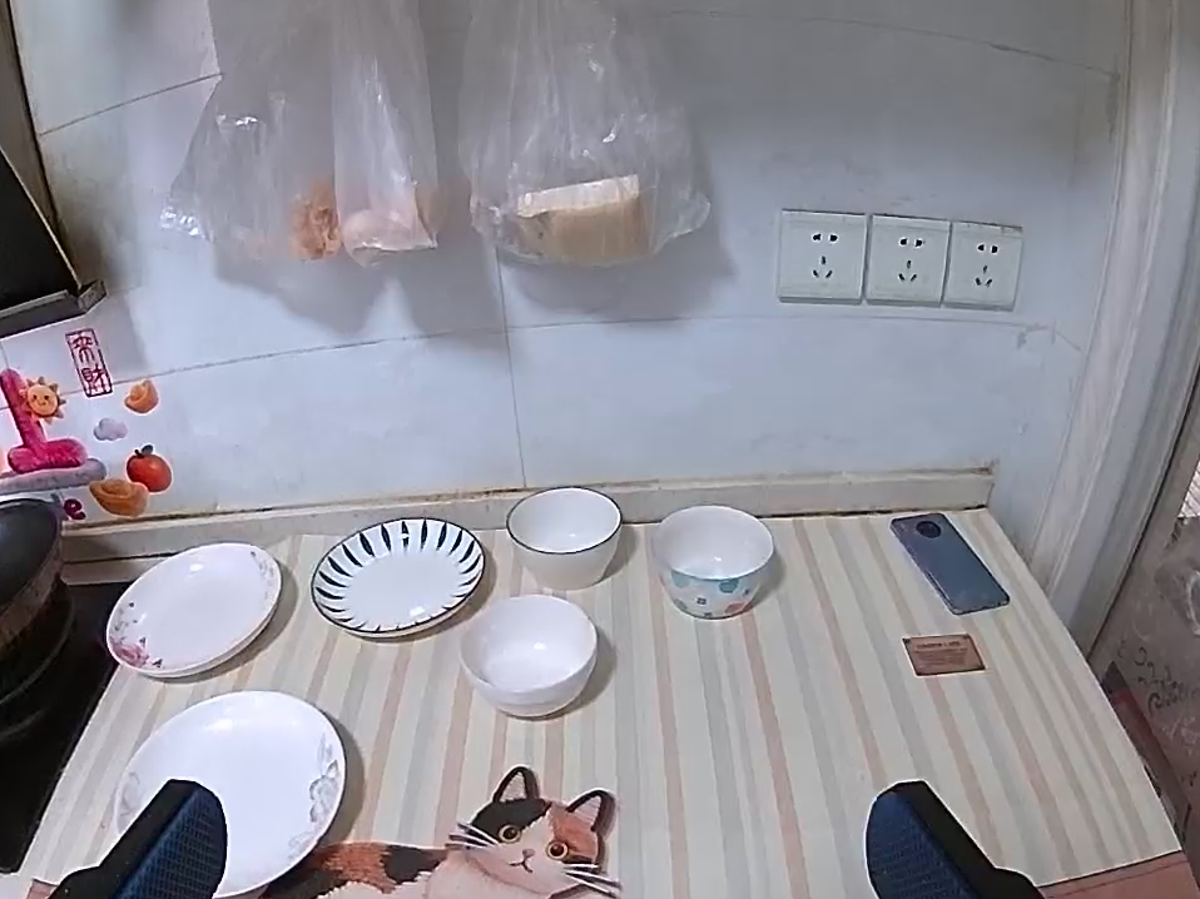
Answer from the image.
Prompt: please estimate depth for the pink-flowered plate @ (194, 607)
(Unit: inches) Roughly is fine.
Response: 32 inches

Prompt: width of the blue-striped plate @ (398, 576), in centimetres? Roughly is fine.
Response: 19 centimetres

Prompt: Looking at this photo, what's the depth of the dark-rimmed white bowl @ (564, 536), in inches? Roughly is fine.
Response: 31 inches

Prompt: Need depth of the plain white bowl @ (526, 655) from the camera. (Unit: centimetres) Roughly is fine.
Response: 71 centimetres

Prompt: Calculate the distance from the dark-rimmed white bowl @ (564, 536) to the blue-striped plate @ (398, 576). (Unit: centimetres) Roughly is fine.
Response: 18 centimetres

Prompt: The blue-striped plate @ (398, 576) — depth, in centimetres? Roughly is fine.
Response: 81 centimetres

